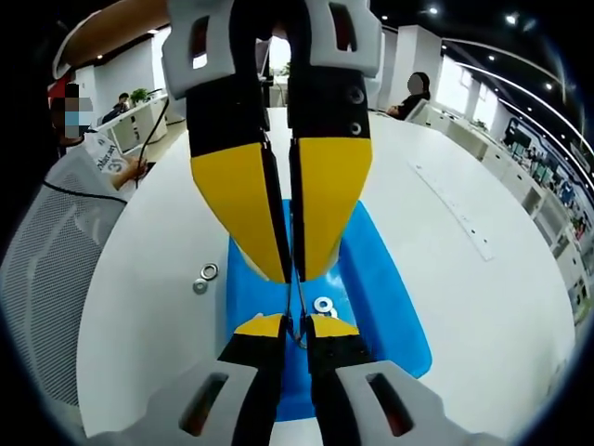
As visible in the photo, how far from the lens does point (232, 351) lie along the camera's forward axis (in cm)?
6.4

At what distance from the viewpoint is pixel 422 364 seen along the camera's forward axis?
0.266 ft

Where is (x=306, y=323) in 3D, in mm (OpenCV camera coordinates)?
(4, 51, 95)

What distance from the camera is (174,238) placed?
0.205 metres

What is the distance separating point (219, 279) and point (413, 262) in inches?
8.42

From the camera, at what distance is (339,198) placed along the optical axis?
5.4cm

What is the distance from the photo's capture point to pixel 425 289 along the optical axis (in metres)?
0.176

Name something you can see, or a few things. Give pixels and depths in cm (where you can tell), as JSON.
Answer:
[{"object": "table", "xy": [138, 308], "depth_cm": 13.7}, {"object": "mesh chair", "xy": [56, 252]}, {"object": "tweezers", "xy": [302, 299]}, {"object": "blue container", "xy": [394, 321], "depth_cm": 12.1}]

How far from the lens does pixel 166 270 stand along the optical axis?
0.568 feet

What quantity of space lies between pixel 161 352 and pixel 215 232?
0.484ft

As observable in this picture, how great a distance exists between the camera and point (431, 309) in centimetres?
15.8

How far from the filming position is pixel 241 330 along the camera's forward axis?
8.1cm

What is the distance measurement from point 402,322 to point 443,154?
635mm

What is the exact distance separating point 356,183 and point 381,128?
0.669 meters

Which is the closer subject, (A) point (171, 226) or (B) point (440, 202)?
(A) point (171, 226)

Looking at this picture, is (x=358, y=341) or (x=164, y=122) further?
(x=164, y=122)

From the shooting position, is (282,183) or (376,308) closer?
(376,308)

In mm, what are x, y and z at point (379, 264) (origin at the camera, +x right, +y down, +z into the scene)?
(64, 30, 147)
